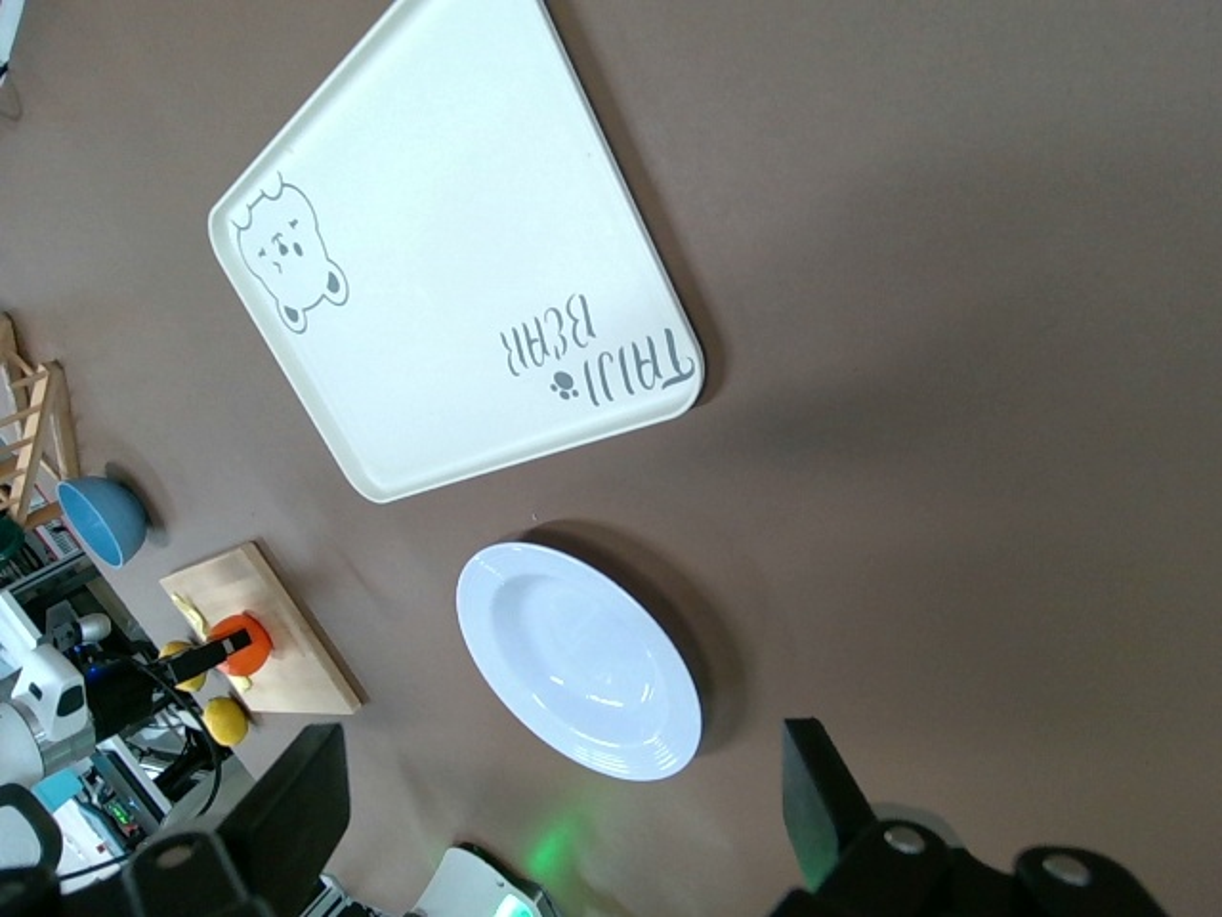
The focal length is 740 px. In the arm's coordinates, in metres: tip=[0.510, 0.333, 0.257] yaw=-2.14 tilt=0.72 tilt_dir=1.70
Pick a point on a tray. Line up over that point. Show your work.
Tray: pixel (434, 249)
Spot straight below the gripper: (892, 345)
Offset right in the picture ≈ -0.287 m
Offset up in the picture ≈ 0.004 m
Picture right, in the arm's axes = (cos(yaw), sin(yaw)) = (cos(-2.14), sin(-2.14)) = (-0.539, -0.842)
Picture up, in the arm's axes = (-sin(yaw), cos(yaw)) = (0.842, -0.539)
Move = offset right × picture right + offset up × picture up = -0.287 × (-0.539, -0.842) + 0.004 × (0.842, -0.539) = (0.158, 0.239) m
Goal = tip + move = (0.510, 0.333) + (0.158, 0.239) = (0.668, 0.572) m
Length of the move = √(0.158² + 0.239²) = 0.287 m
Lined up to begin with (within 0.02 m)? 0.287 ≥ 0.02, so no
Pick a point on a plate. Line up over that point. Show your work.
Plate: pixel (566, 648)
Spot straight below the gripper: (892, 345)
Offset right in the picture ≈ -0.195 m
Offset up in the picture ≈ -0.296 m
Picture right, in the arm's axes = (cos(yaw), sin(yaw)) = (cos(-2.14), sin(-2.14)) = (-0.539, -0.842)
Picture up, in the arm's axes = (-sin(yaw), cos(yaw)) = (0.842, -0.539)
Move = offset right × picture right + offset up × picture up = -0.195 × (-0.539, -0.842) + (-0.296) × (0.842, -0.539) = (-0.144, 0.324) m
Goal = tip + move = (0.510, 0.333) + (-0.144, 0.324) = (0.366, 0.657) m
Length of the move = √((-0.144)² + 0.324²) = 0.355 m
Lined up to begin with (within 0.02 m)? 0.355 ≥ 0.02, so no
